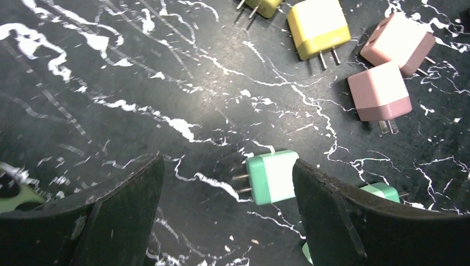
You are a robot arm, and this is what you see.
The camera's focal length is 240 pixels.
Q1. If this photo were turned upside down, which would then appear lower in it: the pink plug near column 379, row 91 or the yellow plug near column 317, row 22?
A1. The yellow plug

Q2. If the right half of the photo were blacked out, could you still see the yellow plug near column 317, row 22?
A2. No

